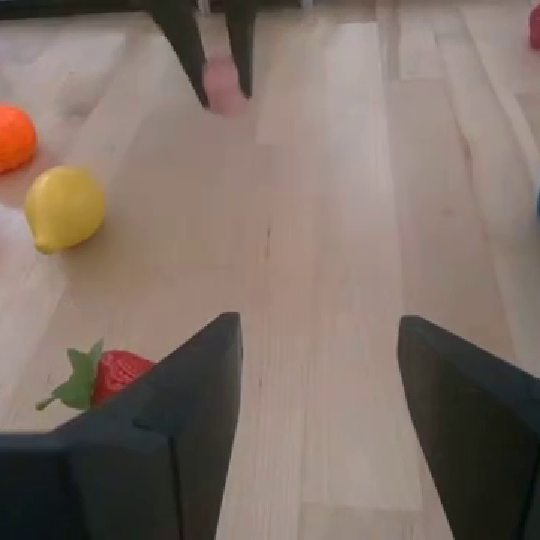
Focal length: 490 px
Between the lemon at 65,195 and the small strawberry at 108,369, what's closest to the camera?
The small strawberry.
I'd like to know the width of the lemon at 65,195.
4.4 cm.
